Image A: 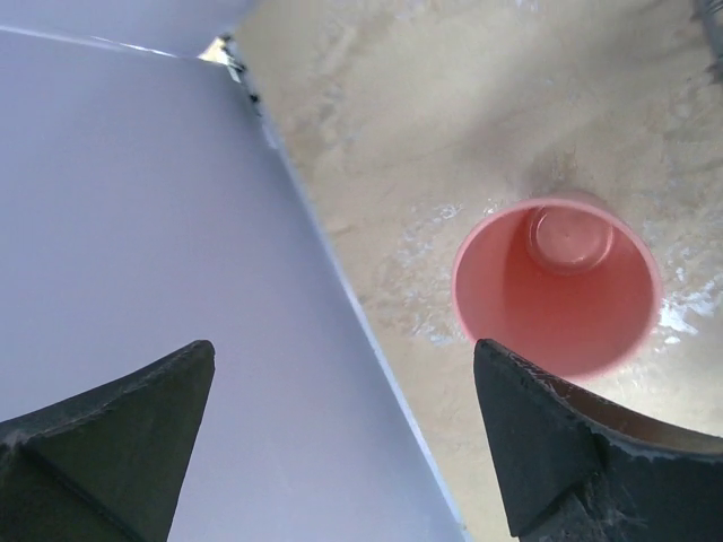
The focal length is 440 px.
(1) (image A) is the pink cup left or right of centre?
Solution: right
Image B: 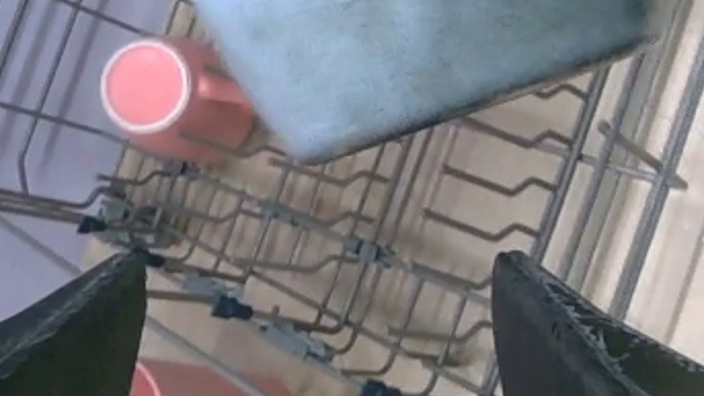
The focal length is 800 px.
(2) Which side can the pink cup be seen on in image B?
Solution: left
